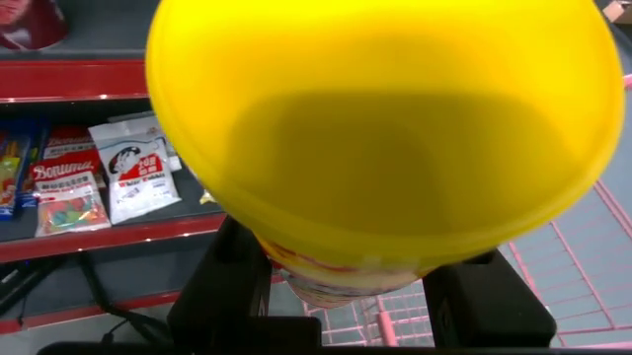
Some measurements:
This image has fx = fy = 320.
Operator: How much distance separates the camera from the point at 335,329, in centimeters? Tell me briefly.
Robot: Seen from the camera, the point at 335,329 lies at a depth of 104.8 cm.
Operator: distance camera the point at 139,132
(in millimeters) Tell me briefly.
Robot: The camera is separated from the point at 139,132 by 721 mm.
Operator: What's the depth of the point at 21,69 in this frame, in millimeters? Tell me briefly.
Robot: Relative to the camera, the point at 21,69 sits at a depth of 316 mm.
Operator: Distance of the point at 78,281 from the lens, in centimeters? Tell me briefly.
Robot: In camera coordinates, the point at 78,281 has a depth of 96.2 cm.
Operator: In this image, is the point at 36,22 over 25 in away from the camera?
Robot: No
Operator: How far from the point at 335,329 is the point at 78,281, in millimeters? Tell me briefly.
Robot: The distance of the point at 78,281 from the point at 335,329 is about 795 mm.
